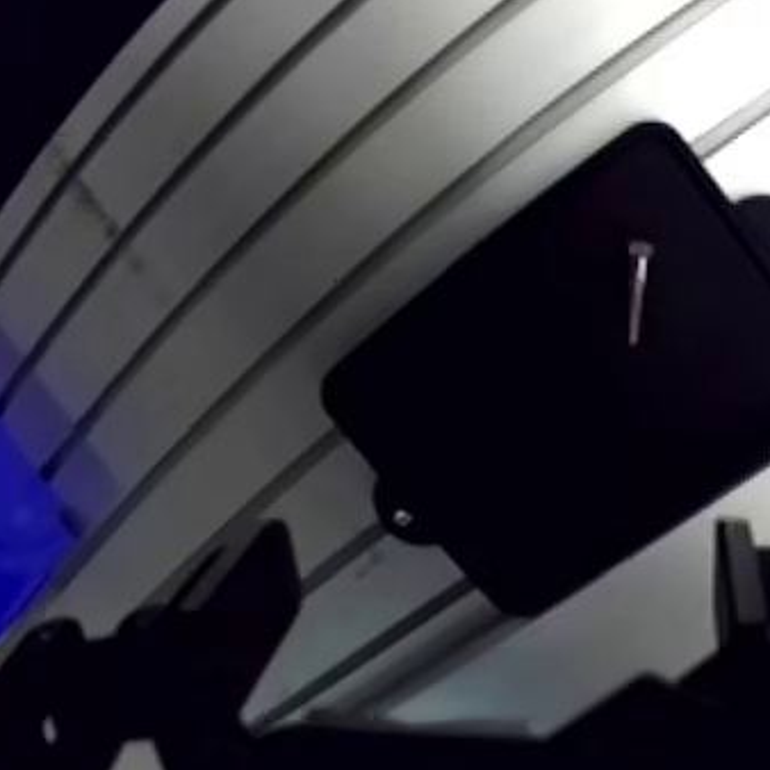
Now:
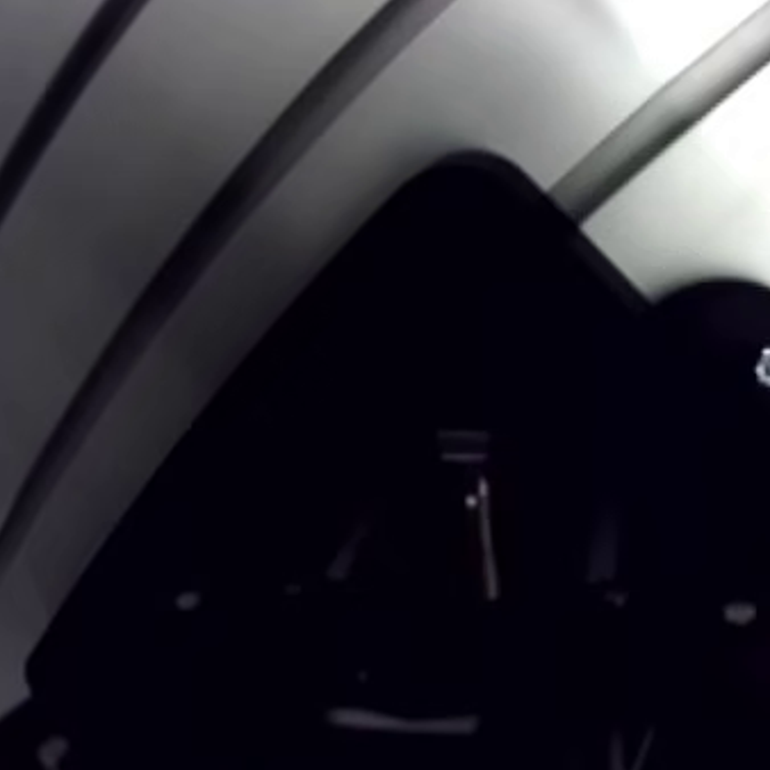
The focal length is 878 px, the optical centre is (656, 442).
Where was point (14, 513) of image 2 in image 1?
[336, 290]
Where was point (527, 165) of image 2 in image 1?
[681, 130]
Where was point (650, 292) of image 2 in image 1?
[731, 198]
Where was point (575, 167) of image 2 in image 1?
[703, 136]
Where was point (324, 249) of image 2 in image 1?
[578, 157]
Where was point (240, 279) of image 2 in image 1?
[531, 166]
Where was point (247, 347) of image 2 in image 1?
[526, 201]
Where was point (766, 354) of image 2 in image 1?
out of view
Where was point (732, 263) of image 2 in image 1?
out of view
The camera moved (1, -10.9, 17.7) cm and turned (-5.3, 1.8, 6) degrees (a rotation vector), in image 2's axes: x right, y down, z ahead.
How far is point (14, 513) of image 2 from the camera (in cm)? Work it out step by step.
Match in image 1: (336, 290)
Lens distortion: too large to triangulate
Estimated depth ≈ 19.5 cm
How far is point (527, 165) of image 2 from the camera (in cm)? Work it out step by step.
Match in image 1: (681, 130)
Lens distortion: too large to triangulate
Estimated depth ≈ 16.2 cm
